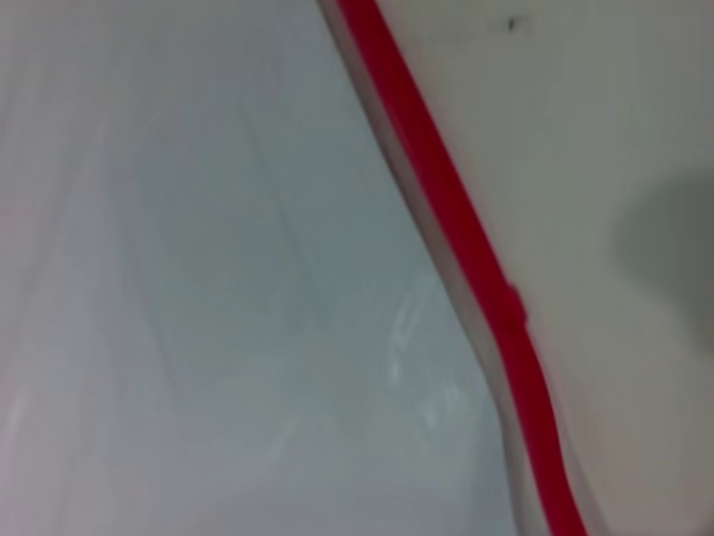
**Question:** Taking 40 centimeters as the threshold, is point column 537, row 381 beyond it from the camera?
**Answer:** no

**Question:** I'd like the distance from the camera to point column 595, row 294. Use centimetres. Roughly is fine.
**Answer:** 23 centimeters

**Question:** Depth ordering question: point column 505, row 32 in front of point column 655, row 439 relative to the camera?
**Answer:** no

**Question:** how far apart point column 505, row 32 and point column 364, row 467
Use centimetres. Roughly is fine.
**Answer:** 14 centimeters

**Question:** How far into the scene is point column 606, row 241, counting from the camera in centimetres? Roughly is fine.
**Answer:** 24 centimeters

